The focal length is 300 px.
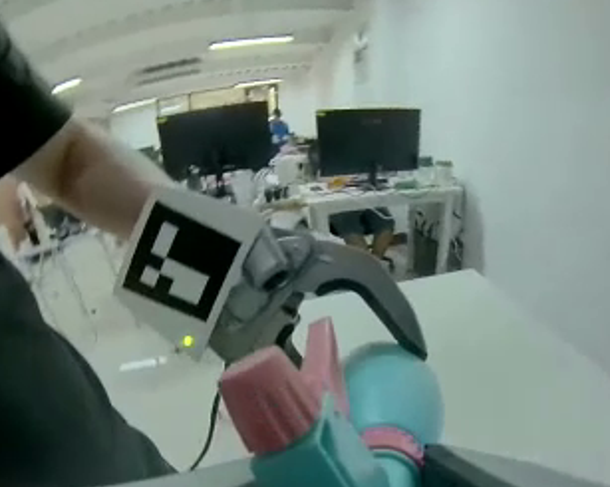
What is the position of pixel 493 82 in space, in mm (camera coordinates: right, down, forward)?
(932, -900, 1330)

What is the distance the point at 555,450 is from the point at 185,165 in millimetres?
1898

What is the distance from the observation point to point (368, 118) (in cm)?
162.7

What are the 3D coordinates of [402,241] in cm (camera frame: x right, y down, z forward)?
(83.0, -3.1, 251.6)

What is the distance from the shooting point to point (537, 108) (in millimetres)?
1072

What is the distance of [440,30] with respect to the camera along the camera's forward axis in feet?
5.608

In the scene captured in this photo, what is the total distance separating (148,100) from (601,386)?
6.325 metres

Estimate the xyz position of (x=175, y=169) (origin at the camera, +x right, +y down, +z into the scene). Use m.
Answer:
(-0.724, -0.415, 1.716)

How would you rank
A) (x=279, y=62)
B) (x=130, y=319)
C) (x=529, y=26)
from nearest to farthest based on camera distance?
(x=529, y=26) < (x=130, y=319) < (x=279, y=62)

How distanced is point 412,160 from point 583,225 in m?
1.016

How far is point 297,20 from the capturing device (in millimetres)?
4149

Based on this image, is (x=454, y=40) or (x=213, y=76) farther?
(x=213, y=76)

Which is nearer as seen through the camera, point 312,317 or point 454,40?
point 312,317

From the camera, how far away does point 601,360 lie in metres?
0.808

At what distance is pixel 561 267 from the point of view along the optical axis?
3.385ft

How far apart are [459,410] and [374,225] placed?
169.3 cm

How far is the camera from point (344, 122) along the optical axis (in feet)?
5.356

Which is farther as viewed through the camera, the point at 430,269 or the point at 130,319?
the point at 130,319

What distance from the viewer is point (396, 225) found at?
8.173 ft

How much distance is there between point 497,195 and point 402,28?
1.697 metres

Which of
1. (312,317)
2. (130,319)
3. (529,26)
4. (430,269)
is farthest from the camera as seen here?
(130,319)

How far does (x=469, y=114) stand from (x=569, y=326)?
4.327 feet

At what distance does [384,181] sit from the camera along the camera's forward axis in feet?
5.748
